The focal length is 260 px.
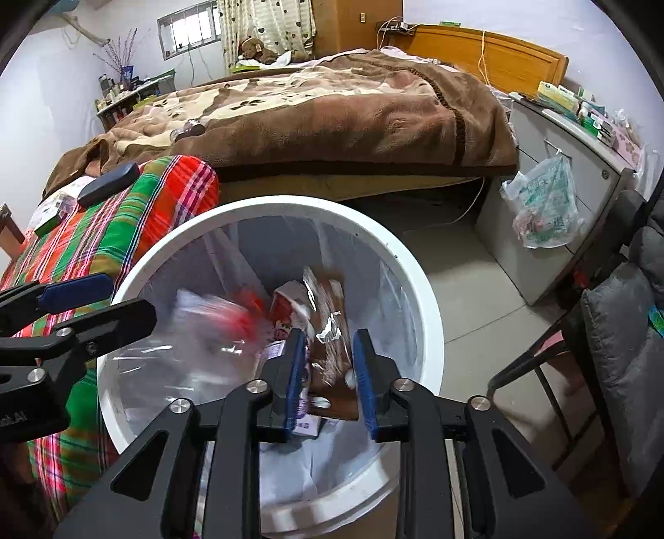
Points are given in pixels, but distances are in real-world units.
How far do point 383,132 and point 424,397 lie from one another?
601 mm

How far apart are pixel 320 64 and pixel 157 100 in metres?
1.098

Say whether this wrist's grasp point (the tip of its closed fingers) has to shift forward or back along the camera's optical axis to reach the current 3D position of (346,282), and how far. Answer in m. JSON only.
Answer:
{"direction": "forward", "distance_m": 0.091}

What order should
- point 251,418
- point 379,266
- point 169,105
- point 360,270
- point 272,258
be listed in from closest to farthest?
1. point 251,418
2. point 379,266
3. point 360,270
4. point 272,258
5. point 169,105

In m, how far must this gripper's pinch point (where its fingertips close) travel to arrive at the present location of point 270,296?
0.154

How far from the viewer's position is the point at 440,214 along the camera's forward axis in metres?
0.833

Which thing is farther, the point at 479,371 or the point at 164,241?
the point at 479,371

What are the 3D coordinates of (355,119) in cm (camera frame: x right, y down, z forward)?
(6.8, -35.9, 50.5)

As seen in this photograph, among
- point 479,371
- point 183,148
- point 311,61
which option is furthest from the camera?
point 311,61

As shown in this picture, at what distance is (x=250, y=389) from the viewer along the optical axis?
73 millimetres

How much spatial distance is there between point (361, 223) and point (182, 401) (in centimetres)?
15.7

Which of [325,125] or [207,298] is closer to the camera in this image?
[207,298]

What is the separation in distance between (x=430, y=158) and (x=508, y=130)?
27.7cm

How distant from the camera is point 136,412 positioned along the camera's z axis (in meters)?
0.124

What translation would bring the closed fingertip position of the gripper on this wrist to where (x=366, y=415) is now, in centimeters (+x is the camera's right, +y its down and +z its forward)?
(1.2, 0.7, -5.8)

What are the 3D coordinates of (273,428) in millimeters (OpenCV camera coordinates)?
(-15, 44, 63)

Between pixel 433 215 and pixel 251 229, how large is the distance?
788 millimetres

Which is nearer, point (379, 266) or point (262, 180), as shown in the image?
point (379, 266)

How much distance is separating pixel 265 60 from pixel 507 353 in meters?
2.589

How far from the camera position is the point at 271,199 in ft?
0.682

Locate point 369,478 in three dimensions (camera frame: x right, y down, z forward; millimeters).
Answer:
(19, 89, 84)

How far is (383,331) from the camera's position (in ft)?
0.607

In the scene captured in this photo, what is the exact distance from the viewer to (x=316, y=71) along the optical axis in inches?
41.86

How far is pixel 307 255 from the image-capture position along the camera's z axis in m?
0.232

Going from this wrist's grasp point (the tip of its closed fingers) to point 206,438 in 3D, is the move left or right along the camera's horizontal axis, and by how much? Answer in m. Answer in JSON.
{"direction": "left", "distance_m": 0.037}

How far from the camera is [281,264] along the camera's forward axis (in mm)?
248

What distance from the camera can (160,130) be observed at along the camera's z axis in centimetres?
64.4
